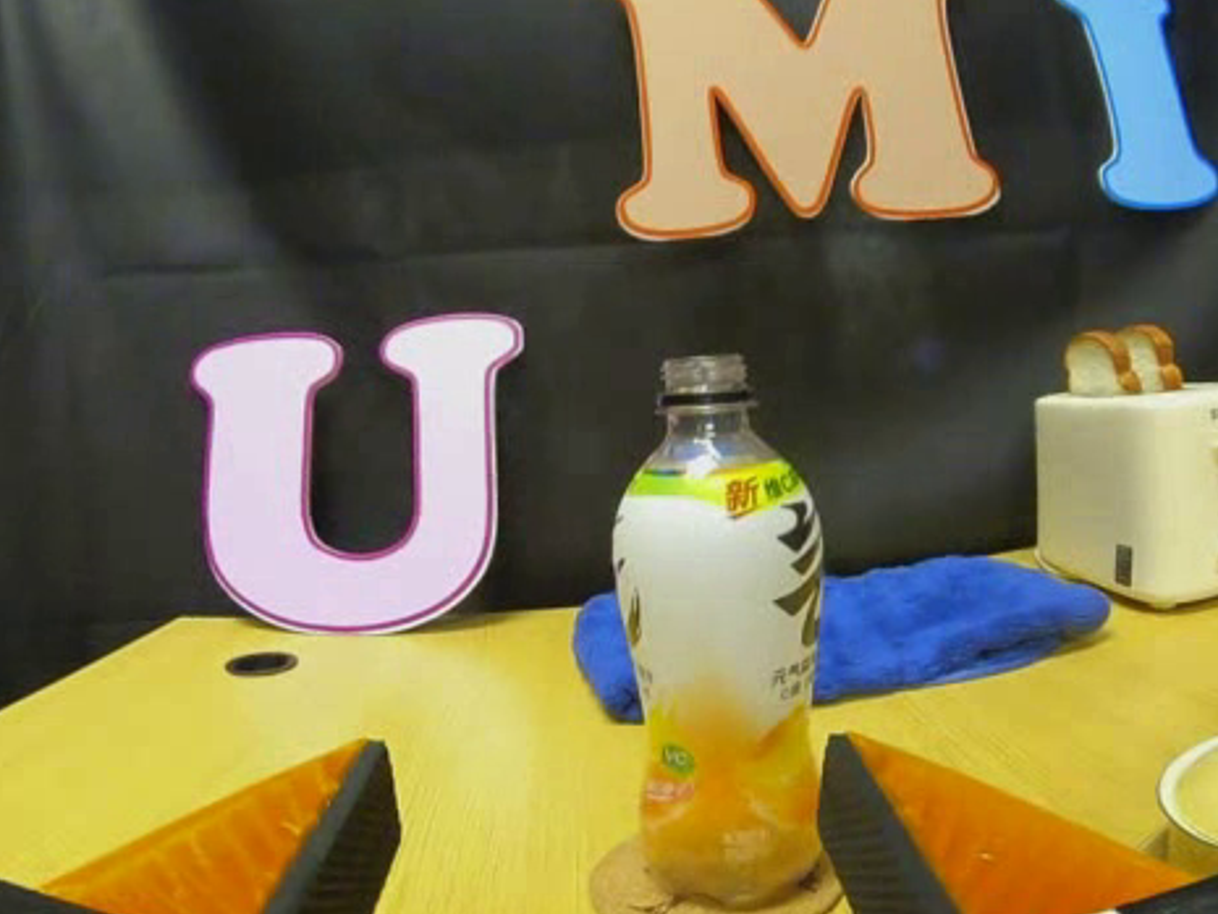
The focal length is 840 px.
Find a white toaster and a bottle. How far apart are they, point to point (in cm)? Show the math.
White toaster: pixel (1151, 457), depth ≈ 46.3 cm
Bottle: pixel (721, 517), depth ≈ 21.6 cm
Difference in the image plane ≈ 32.7 cm
Depth difference = 46.3 - 21.6 = 24.7 cm
Total distance = √(difference in the image plane² + depth difference²) = √(32.7² + 24.7²) = 41.0 cm
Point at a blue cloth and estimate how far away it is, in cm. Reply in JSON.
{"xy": [931, 621], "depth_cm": 45.5}
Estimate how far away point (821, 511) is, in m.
0.69
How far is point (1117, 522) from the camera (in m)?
0.50
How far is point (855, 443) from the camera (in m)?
0.69
